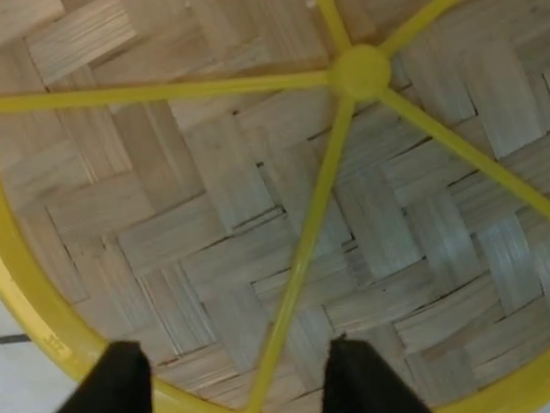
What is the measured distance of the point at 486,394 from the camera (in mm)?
244

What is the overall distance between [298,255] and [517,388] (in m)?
0.07

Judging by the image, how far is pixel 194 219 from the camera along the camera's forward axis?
8.88 inches

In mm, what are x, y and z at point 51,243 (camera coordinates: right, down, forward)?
(-60, 10, 228)

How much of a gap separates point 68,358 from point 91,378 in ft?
0.45

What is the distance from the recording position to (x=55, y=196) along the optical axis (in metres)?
0.23

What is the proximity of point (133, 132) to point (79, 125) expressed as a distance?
15mm

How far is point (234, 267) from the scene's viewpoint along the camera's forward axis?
228 millimetres

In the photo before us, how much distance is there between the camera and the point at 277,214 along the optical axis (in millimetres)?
225

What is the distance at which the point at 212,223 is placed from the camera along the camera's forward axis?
0.23 m

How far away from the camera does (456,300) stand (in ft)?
0.77

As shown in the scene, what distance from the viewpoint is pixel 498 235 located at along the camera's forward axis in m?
0.23

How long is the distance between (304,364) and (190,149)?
67mm

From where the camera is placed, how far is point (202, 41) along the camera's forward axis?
0.725ft

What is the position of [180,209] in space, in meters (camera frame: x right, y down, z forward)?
(-0.025, 0.001, 0.225)

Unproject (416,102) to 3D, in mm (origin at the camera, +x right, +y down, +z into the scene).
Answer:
(36, -27, 223)

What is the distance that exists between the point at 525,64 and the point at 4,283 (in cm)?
14.9

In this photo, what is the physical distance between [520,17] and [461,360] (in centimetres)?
9.3
